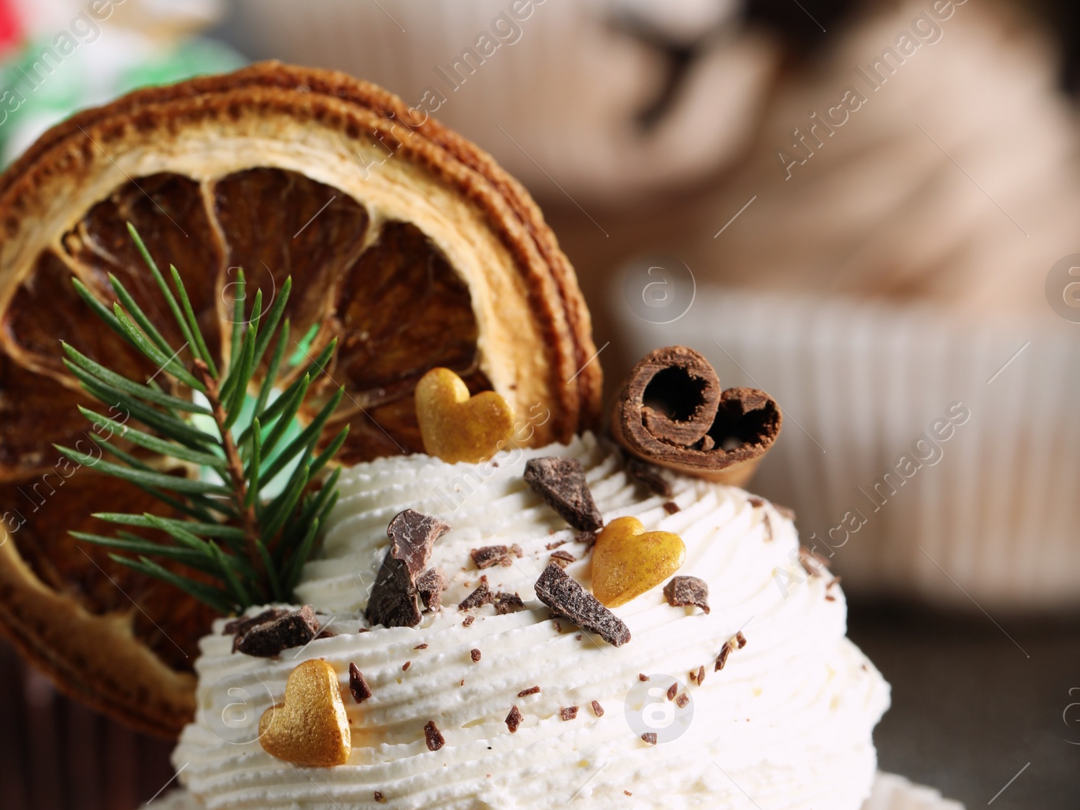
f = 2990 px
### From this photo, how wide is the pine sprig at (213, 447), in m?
Roughly 0.021 m

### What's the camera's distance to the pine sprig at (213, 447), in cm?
Roughly 22.7 cm

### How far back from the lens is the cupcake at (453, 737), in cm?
Roughly 21.5 cm

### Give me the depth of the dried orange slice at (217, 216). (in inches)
Roughly 9.1 in

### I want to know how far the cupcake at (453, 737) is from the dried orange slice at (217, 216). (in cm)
Roughly 4.7 cm

